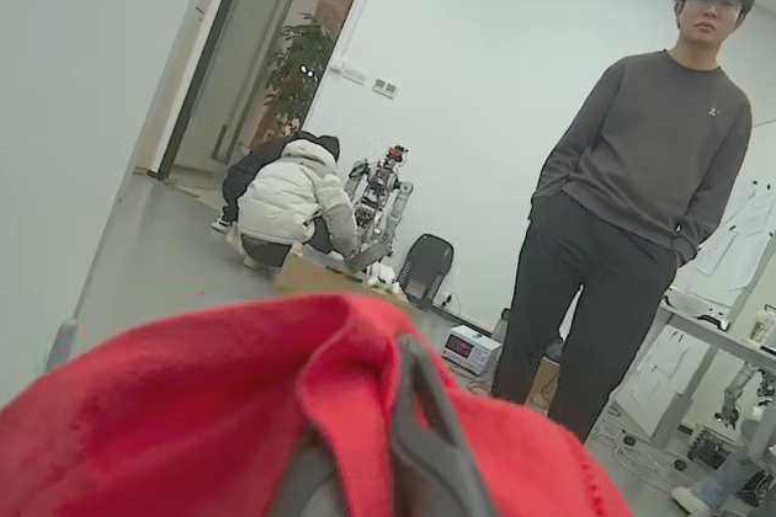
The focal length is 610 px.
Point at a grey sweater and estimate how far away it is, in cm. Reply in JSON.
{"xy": [639, 184], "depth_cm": 186.2}
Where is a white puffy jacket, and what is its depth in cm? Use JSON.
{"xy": [295, 202], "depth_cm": 312.0}
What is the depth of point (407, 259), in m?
4.367
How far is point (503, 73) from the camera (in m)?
4.122
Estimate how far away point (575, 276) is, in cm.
201.0
